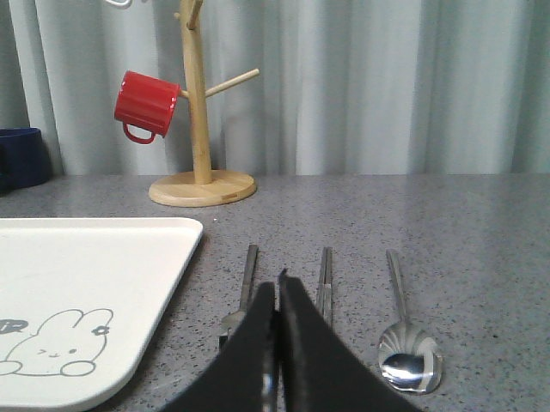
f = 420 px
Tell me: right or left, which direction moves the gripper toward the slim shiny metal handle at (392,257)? right
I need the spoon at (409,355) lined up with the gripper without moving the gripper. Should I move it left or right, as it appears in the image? left
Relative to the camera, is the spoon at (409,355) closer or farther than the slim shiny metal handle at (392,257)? closer
